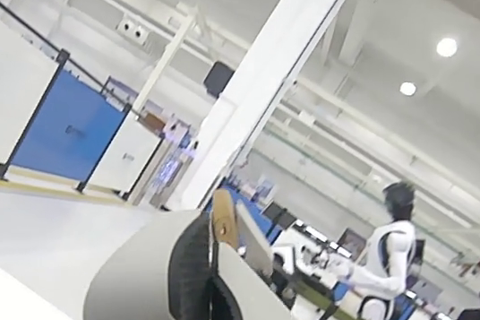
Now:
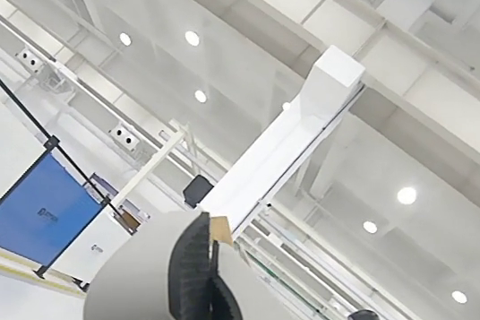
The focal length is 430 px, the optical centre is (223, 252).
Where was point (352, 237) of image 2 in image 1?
[388, 102]
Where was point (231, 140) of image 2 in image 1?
[247, 13]
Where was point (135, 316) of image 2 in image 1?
moved
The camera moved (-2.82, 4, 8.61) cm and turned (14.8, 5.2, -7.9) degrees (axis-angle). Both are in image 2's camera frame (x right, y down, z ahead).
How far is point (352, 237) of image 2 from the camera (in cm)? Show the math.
Match in image 1: (388, 102)
Lens distortion: small
Corrected for the turn = (388, 102) rotated by (-14.8, -5.2, 7.9) degrees = (348, 240)
Parallax in x = 348 − 352 = -4 px, too small to triangulate
Estimated depth ≈ 774.3 cm
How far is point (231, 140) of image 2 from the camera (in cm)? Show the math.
Match in image 1: (247, 13)
Lens distortion: small
Corrected for the turn = (247, 13) rotated by (-14.8, -5.2, 7.9) degrees = (230, 145)
Parallax in y = 145 − 140 = 5 px, too small to triangulate
Estimated depth ≈ 792.6 cm
